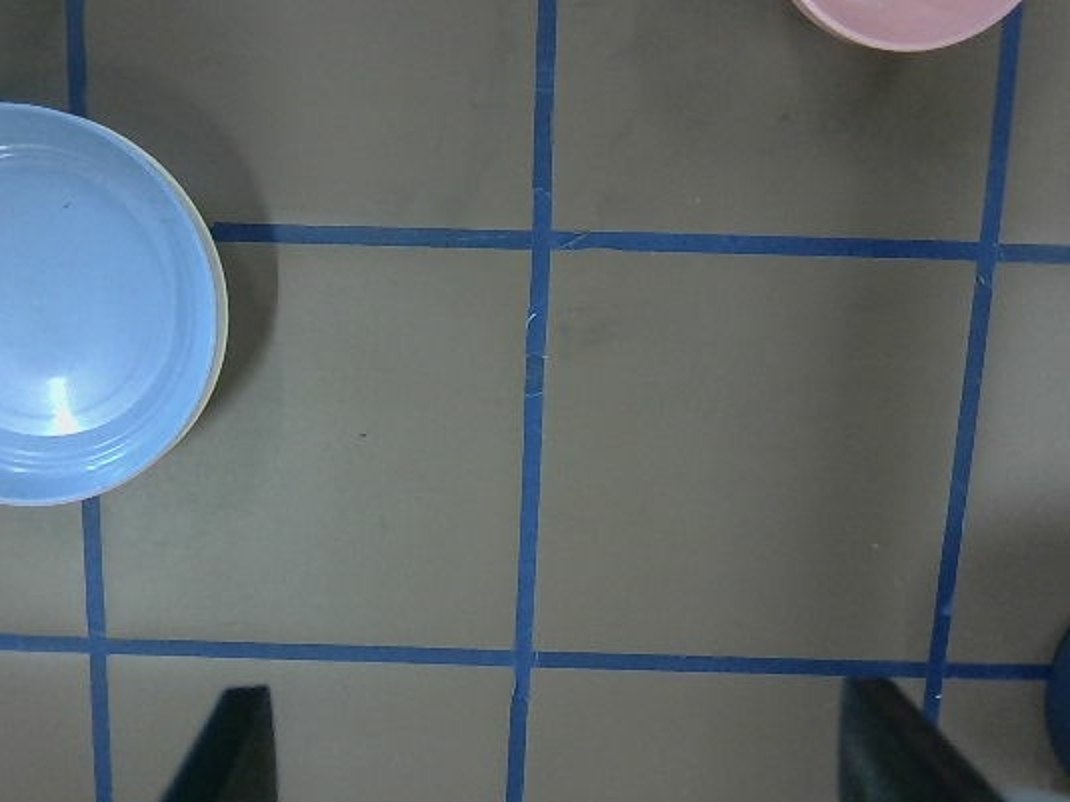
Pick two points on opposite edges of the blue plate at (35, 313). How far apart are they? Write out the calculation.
Actual size ≈ 20.3 cm
Edge pixels: (32, 106), (32, 502)
Size in the image = 502 − 106 = 396 px
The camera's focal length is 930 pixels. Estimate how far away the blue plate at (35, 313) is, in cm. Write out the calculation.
Depth = focal length × actual size ÷ size in the image = 930 × 20.3 ÷ 396 = 47.7 cm
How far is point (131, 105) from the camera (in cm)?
49.1
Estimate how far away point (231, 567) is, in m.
0.532
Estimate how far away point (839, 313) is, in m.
0.504
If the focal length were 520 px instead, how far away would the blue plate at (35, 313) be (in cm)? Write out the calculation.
Depth = focal length × actual size ÷ size in the image = 520 × 20.3 ÷ 396 = 26.7 cm
